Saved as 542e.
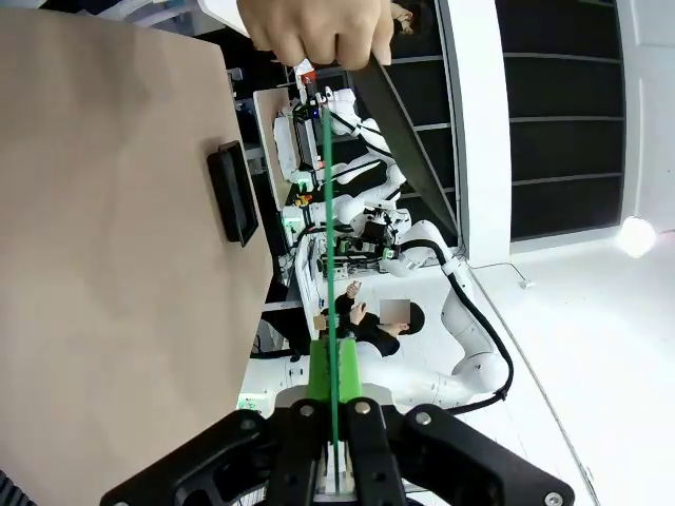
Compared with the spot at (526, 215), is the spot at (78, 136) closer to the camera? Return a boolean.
true
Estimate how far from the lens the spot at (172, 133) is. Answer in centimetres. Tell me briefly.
Maybe 48.9 centimeters.
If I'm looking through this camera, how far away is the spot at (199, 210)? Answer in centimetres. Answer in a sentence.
I'd estimate 57.0 centimeters.
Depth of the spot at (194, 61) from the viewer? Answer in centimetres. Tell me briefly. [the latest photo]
58.4 centimeters from the camera.
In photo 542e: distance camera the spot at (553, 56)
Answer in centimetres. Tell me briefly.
Around 391.0 centimeters.
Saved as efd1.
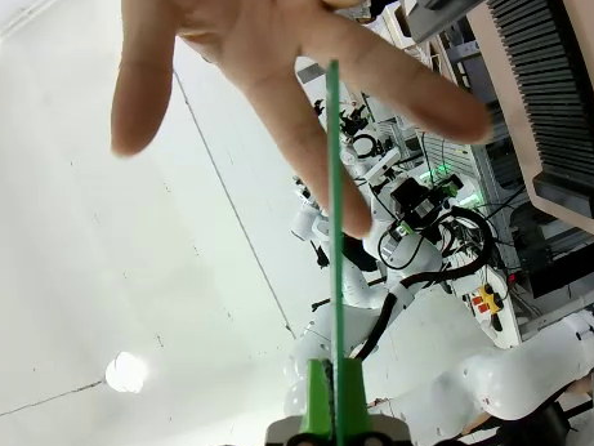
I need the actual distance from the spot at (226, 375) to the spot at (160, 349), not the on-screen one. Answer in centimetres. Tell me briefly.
84.8 centimeters
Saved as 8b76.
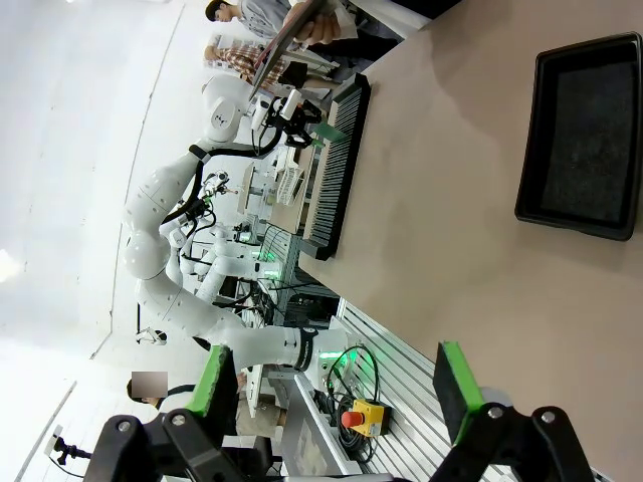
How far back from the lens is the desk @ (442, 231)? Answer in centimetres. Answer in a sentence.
That's 49.6 centimeters.
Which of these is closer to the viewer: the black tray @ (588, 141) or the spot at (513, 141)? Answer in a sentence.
The black tray @ (588, 141) is in front.
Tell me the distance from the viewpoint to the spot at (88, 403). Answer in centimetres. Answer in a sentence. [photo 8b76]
The spot at (88, 403) sits about 307.0 centimeters away.
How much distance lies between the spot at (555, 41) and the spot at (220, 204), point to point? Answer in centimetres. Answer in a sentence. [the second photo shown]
That's roughly 455.6 centimeters.
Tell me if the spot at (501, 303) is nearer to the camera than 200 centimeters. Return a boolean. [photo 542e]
false
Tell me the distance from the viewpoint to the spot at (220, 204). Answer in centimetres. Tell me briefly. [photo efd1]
489.5 centimeters.
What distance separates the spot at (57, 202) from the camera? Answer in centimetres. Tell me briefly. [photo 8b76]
Depth: 396.5 centimeters.
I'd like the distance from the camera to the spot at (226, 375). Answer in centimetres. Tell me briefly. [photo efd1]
531.9 centimeters.
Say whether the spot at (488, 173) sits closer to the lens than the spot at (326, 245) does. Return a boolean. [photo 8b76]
true
